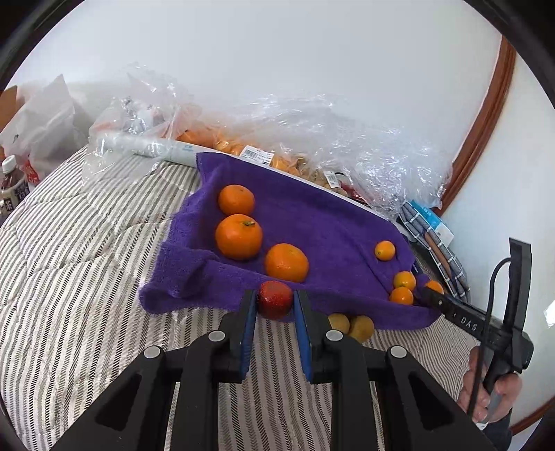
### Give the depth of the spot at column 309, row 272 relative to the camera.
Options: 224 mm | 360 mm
224 mm

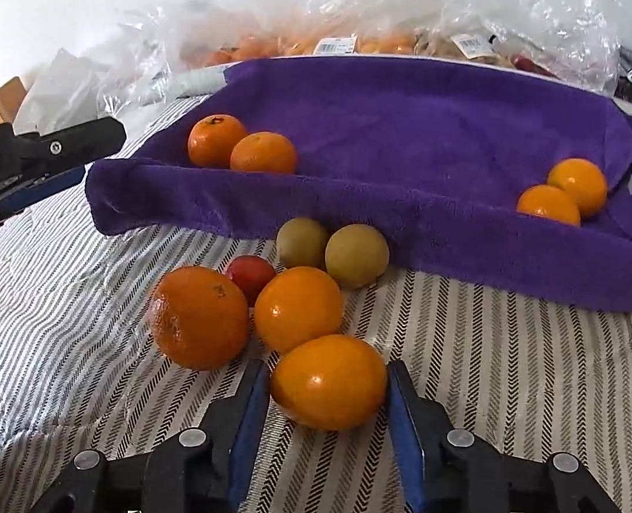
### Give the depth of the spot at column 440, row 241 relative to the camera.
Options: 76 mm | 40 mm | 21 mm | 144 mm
144 mm

